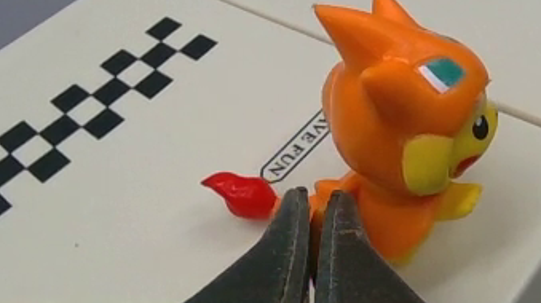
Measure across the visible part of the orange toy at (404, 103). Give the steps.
Physical span ≈ 5.9 cm
Edge pixels: (401, 260), (407, 15)
Span in the image = √((407 - 401)² + (260 - 15)²) = 245 px
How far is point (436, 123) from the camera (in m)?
0.132
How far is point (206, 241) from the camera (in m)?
0.188
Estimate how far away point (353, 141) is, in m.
0.140
